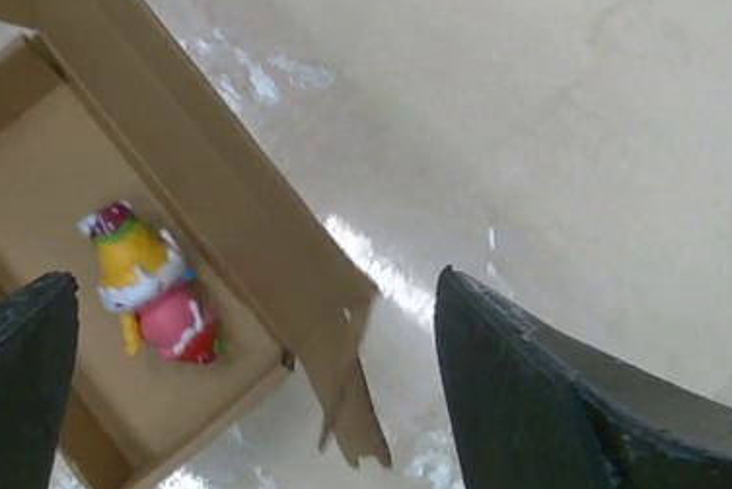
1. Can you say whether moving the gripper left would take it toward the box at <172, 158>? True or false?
True
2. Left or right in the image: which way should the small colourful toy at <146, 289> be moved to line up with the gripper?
Right
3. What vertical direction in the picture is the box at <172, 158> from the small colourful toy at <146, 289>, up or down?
Up
